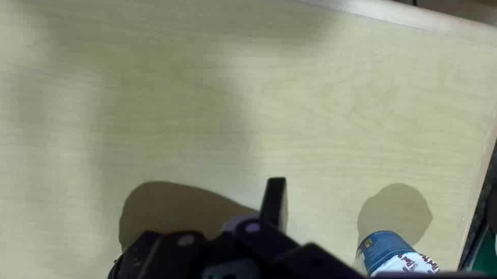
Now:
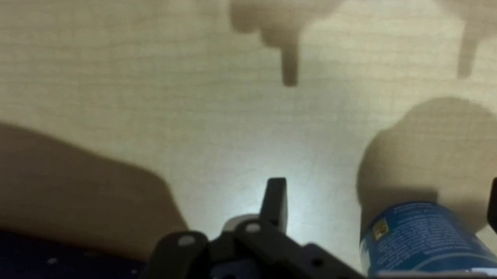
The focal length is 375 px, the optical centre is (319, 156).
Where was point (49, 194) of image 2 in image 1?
[215, 226]
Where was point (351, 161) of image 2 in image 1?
[359, 213]
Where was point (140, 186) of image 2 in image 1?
hidden
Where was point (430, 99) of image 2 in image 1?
[395, 187]
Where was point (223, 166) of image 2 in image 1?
[300, 214]
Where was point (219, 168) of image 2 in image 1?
[298, 215]
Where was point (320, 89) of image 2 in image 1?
[348, 181]
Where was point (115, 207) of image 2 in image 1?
hidden
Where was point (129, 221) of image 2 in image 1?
hidden
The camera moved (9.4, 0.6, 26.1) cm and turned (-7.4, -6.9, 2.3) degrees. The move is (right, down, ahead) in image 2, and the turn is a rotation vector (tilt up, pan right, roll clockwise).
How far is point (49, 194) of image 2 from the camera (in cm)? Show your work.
Match in image 1: (215, 226)
Lens distortion: small
With the camera's turn undone = (215, 226) rotated by (7.4, 6.9, -2.3) degrees = (265, 179)
Disparity in x = 265 − 49 = 216 px
Pixels from centre = 265 − 319 = -54 px
Depth = (focal length × move right − pixels from centre × move ahead) / disparity = (375 × 9.4 − (-54) × 26.1) / 216 = (3525 − (-1409.4)) / 216 = 4934.4 / 216 = 22.8 cm
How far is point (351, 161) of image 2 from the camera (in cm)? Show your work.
Match in image 1: (359, 213)
Lens distortion: small
With the camera's turn undone = (359, 213) rotated by (7.4, 6.9, -2.3) degrees = (406, 162)
Disparity in x = 406 − 351 = 55 px
Pixels from centre = 406 − 319 = 87 px
Depth = (focal length × move right − pixels from centre × move ahead) / disparity = (375 × 9.4 − 87 × 26.1) / 55 = (3525 − 2270.7) / 55 = 1254.3 / 55 = 22.8 cm
